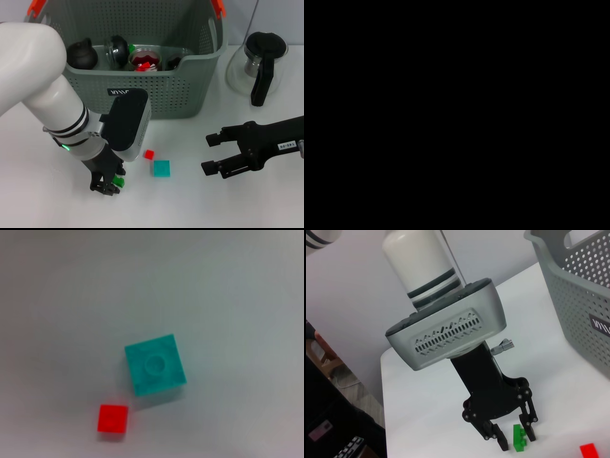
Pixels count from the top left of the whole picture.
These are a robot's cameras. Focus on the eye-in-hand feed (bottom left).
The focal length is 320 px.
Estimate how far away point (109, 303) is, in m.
0.223
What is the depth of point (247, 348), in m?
0.212
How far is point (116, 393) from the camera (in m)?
0.208
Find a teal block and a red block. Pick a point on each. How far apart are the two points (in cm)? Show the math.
Teal block: pixel (155, 371), depth ≈ 20.4 cm
Red block: pixel (112, 418), depth ≈ 20.0 cm
Gap in the image plane ≈ 3.9 cm
Depth gap = 20.4 − 20.0 = 0.4 cm
Distance = √(gap in the image plane² + depth gap²) = √(3.9² + 0.4²) = 3.9 cm
